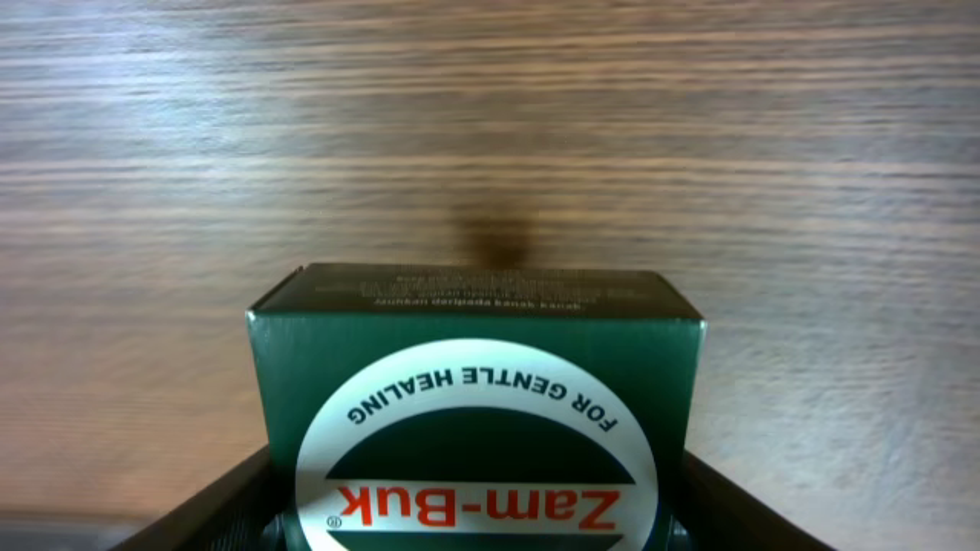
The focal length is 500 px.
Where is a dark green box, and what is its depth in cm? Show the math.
Position in the image: (475, 389)
Edge pixels: (264, 407), (688, 407)
Size in pixels = 688 - 264 = 424 px
Actual size ≈ 6.2 cm
Distance = focal length * actual size / size in pixels = 500 * 6.2 / 424 = 7.3 cm
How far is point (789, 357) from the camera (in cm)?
13.0
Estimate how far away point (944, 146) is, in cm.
11.0
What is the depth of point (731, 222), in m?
0.120
